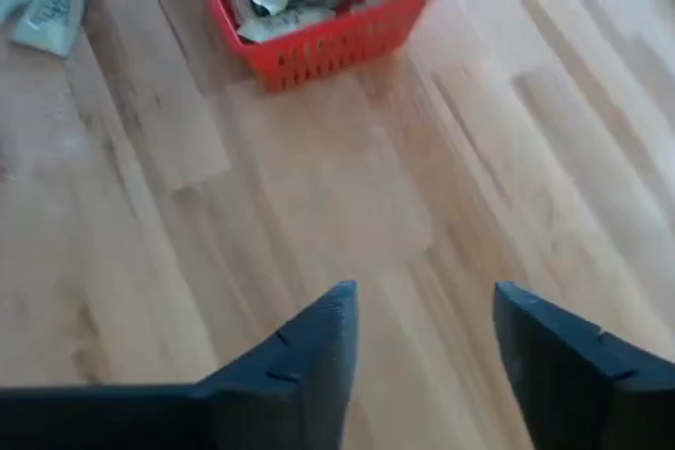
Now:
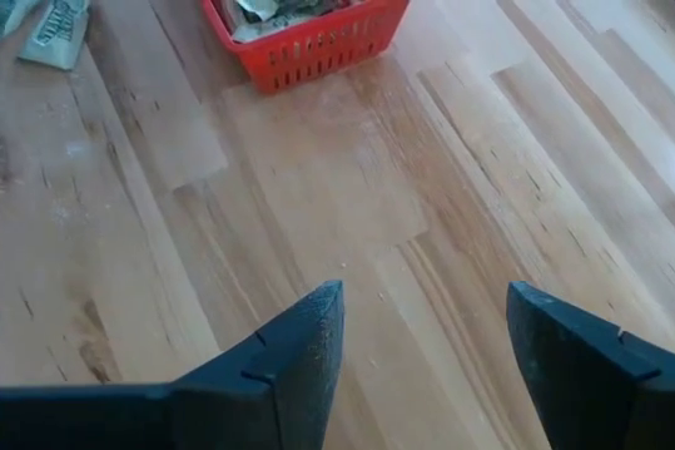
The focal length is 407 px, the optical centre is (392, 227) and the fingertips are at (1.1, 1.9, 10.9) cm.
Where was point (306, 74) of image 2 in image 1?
[315, 73]
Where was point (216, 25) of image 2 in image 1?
[221, 21]
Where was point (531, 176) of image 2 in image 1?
[545, 191]
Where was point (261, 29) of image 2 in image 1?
[270, 24]
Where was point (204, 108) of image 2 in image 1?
[207, 104]
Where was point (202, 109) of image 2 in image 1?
[205, 105]
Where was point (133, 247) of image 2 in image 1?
[131, 250]
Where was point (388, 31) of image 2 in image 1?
[404, 31]
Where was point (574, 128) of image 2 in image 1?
[592, 141]
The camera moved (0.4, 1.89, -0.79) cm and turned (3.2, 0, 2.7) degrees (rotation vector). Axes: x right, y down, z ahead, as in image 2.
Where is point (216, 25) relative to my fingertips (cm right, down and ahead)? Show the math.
Match in image 1: (221, 21)
Lens distortion: small
Without the rotation = (221, 21) rotated by (-3.2, 0, -2.7) degrees = (217, 57)
Shift in y = 57 - 25 = 32 px
Pixels from centre = 57 - 227 = -170 px
Depth = (focal length * move down - pixels from centre * move ahead) / shift = (407 * 1.89 - (-170) * (-0.79)) / 32 = (769.23 - 134.3) / 32 = 634.93 / 32 = 19.8 cm
Right of the camera ≈ -8.7 cm
Down from the camera ≈ -9.9 cm
From the fingertips = (right, down, depth) - fingertips = (-8.7, -9.9, 19.8) - (1.1, 1.9, 10.9) = (-9.8, -11.8, 8.9) cm
Between the fingers? no
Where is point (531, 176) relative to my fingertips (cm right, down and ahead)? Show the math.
Match in image 1: (545, 191)
Lens distortion: small
Without the rotation = (545, 191) rotated by (-3.2, 0, -2.7) degrees = (543, 207)
Shift in y = 207 - 176 = 31 px
Pixels from centre = 207 - 227 = -20 px
Depth = (focal length * move down - pixels from centre * move ahead) / shift = (407 * 1.89 - (-20) * (-0.79)) / 31 = (769.23 - 15.8) / 31 = 753.43 / 31 = 24.3 cm
Right of the camera = (x - centre x) * depth / focal length = (531 - 392) * 24.3 / 407 = 8.3 cm
Down from the camera = (y - centre y) * depth / focal length = (176 - 227) * 24.3 / 407 = -3.0 cm
From the fingertips = (right, down, depth) - fingertips = (8.3, -3.0, 24.3) - (1.1, 1.9, 10.9) = (7.2, -4.9, 13.4) cm
Between the fingers? no
